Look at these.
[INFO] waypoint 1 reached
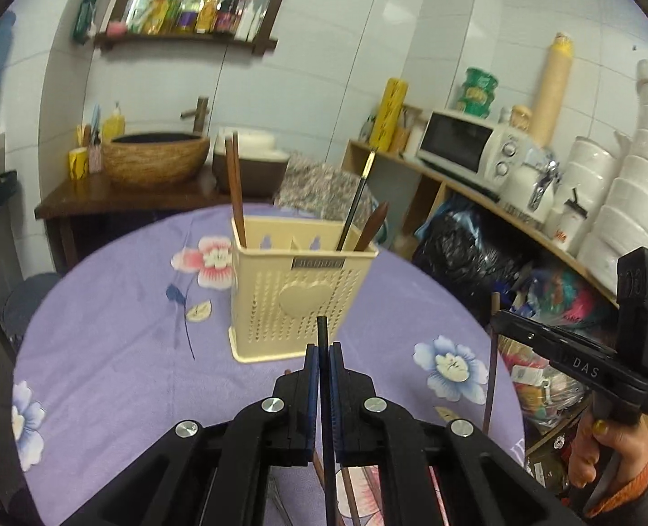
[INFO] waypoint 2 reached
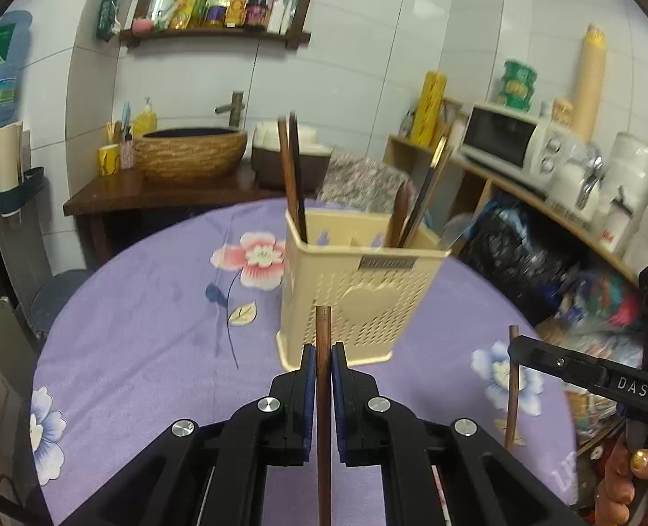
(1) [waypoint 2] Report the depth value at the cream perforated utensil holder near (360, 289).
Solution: 8.9in.
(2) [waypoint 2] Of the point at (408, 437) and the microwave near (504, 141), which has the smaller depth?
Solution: The point at (408, 437).
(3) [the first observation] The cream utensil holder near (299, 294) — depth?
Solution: 10.6in.
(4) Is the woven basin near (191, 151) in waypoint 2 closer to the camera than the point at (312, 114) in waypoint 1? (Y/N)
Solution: Y.
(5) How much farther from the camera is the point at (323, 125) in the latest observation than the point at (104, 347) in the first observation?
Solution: 34.8in.
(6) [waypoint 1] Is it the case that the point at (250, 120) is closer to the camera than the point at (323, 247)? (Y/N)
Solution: N.
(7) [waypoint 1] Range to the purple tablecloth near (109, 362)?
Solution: 9.1in.
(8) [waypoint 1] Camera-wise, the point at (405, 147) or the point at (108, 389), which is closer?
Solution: The point at (108, 389).
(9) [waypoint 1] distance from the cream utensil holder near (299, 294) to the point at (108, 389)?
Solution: 9.3in.
